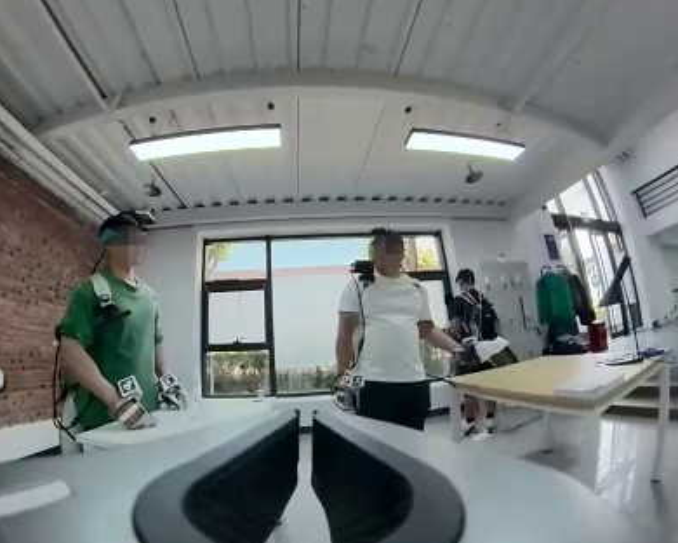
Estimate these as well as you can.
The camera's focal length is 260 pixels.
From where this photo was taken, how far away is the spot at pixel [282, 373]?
Approx. 310.8 centimeters.
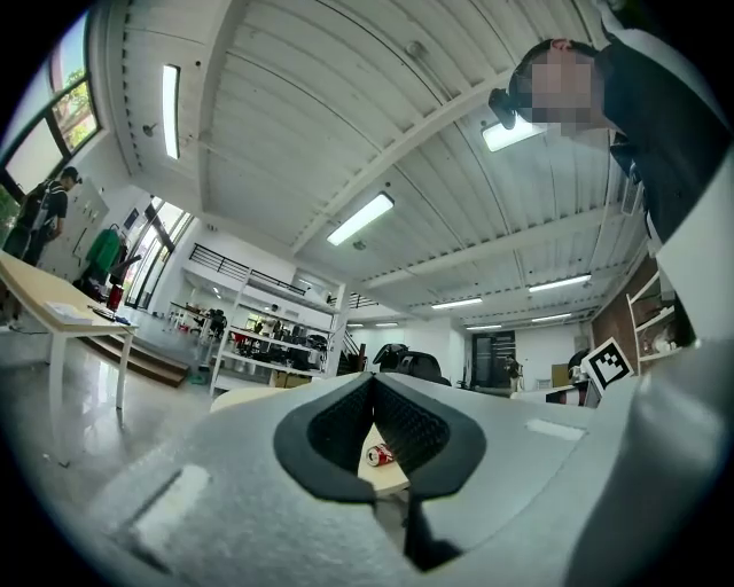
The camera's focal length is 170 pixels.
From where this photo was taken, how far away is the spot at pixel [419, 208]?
Approx. 201.9 centimeters.
